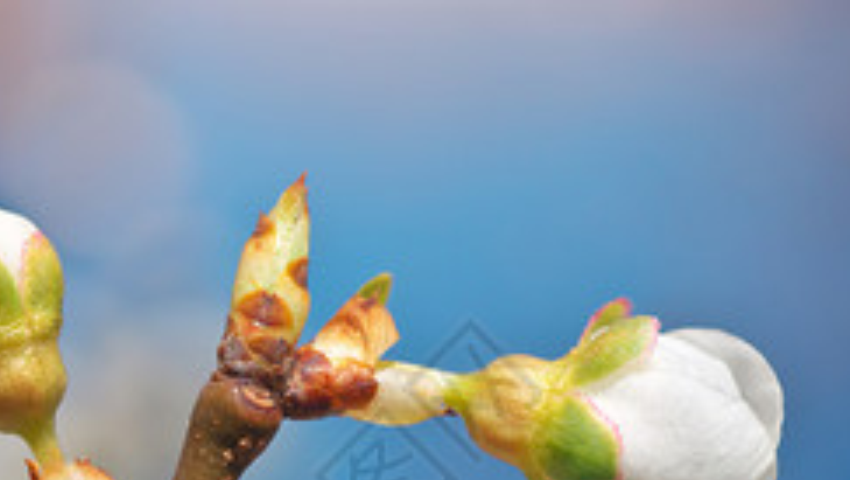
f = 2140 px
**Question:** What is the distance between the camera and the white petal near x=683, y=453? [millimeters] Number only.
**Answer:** 70

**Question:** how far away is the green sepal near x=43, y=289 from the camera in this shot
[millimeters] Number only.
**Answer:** 72

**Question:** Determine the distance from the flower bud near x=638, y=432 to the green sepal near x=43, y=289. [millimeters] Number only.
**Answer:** 20

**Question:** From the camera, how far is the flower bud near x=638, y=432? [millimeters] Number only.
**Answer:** 70

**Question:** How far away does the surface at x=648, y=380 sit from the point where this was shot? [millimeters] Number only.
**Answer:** 70

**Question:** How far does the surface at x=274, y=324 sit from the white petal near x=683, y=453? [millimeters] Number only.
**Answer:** 14

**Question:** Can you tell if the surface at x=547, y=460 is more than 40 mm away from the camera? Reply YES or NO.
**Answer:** YES

